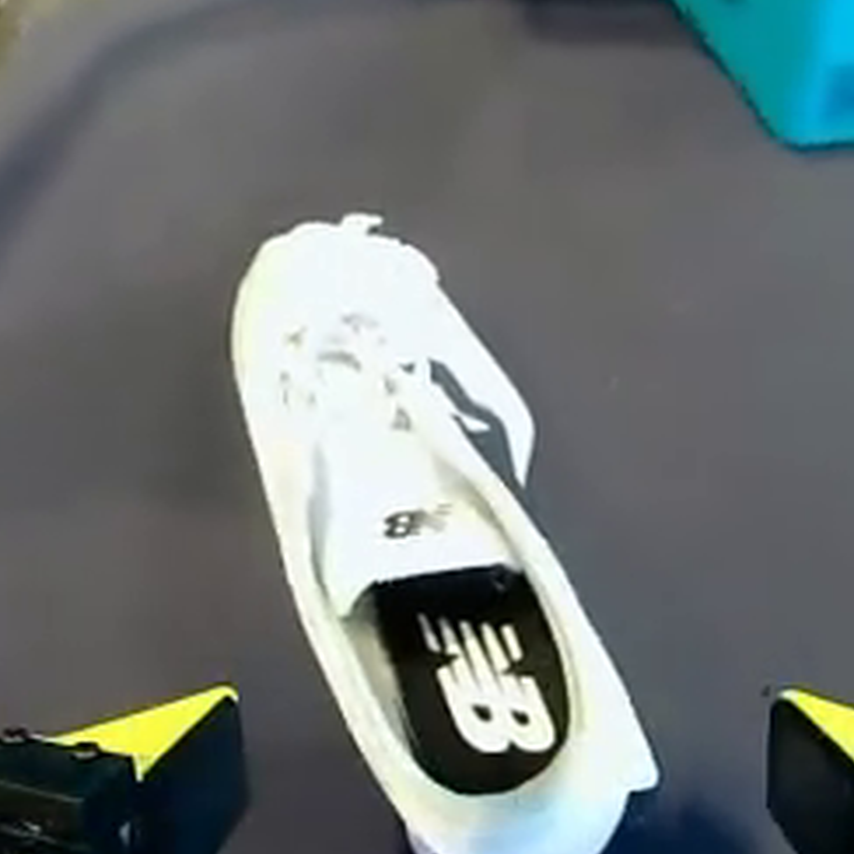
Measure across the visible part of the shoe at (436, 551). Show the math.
Real span: about 7.1 cm
Edge pixels: (296, 602), (530, 517)
Apparent span = sqrt((530 - 296)^2 + (602 - 517)^2) = 249 px
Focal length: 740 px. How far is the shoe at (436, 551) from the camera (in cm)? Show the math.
Depth = focal length * real span / apparent span = 740 * 7.1 / 249 = 21.1 cm
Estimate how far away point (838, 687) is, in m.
0.26
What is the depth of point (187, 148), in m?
0.45
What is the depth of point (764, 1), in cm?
34.5
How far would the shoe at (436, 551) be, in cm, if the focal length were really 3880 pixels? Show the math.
Depth = focal length * real span / apparent span = 3880 * 7.1 / 249 = 110.6 cm
